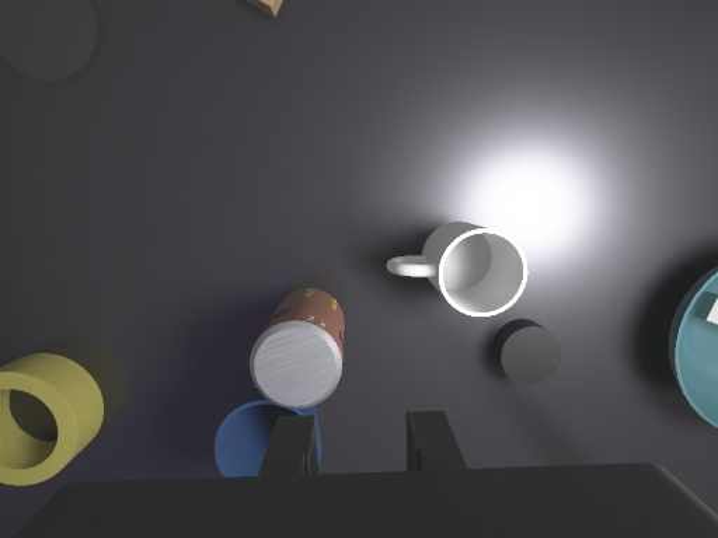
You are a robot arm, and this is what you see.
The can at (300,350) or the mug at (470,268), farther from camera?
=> The mug.
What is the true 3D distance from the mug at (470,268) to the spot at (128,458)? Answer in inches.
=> 15.2 in.
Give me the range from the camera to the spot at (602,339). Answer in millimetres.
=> 464 mm.
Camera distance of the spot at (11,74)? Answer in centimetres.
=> 41.5 cm.
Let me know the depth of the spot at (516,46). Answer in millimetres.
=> 419 mm.
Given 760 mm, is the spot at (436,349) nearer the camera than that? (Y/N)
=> Y.
